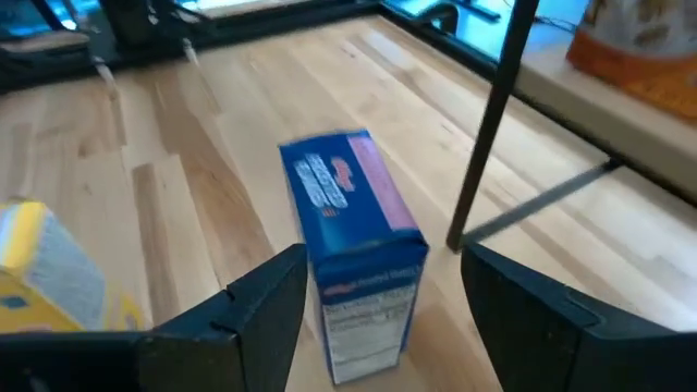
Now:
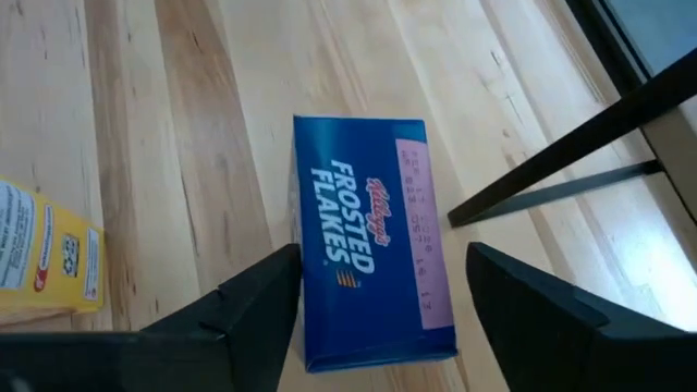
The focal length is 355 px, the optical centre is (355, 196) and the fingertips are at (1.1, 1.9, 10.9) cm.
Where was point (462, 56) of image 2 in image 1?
[420, 134]
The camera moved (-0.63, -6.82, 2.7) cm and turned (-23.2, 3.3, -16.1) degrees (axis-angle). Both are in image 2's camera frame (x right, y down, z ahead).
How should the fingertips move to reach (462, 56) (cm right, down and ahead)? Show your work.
Same point in image 1: (420, 134)
Lens distortion: small
Without the rotation = (420, 134) rotated by (23.2, -3.3, 16.1) degrees = (447, -9)
Disparity in y = -9 - 56 = -65 px
Pixels from centre = -9 - 196 = -205 px
Depth = (focal length · move down - pixels from centre · move ahead) / disparity = (355 · (-6.82) - (-205) · 2.7) / (-65) = (-2421.1 - (-553.5)) / (-65) = -1867.6 / (-65) = 28.7 cm
Right of the camera = (x - centre x) · depth / focal length = (462 - 355) · 28.7 / 355 = 8.7 cm
Down from the camera = (y - centre y) · depth / focal length = (56 - 196) · 28.7 / 355 = -11.3 cm
Offset = (right, down, depth) - fingertips = (8.7, -11.3, 28.7) - (1.1, 1.9, 10.9) = (7.6, -13.2, 17.8) cm
Is that point where the fingertips would close? no
